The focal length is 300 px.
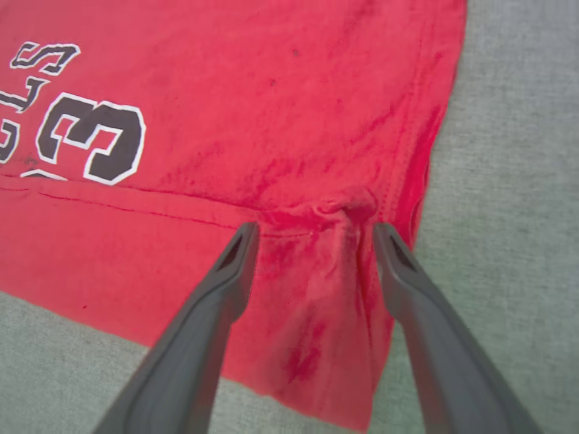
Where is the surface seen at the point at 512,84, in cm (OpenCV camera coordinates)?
(9.4, -5.6, 11.5)

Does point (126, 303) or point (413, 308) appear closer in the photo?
point (413, 308)

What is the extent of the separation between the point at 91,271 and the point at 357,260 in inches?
5.19

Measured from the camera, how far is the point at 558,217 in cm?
10.1

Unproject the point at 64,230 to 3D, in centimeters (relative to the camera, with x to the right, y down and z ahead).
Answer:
(-11.9, 0.7, 16.1)

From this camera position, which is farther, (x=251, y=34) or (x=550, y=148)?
(x=251, y=34)

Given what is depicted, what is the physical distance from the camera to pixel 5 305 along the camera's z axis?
0.17 meters

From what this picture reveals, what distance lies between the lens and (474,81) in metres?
0.12

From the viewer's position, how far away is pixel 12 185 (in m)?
0.18

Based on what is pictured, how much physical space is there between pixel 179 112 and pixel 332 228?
0.332 feet

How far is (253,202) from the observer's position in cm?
13.4

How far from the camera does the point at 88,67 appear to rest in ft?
0.61

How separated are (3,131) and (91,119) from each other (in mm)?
79

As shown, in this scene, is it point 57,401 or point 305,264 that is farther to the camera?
point 57,401

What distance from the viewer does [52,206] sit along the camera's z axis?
0.17 metres

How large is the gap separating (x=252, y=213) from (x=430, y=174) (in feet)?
0.25

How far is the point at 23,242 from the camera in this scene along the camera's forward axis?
0.17m
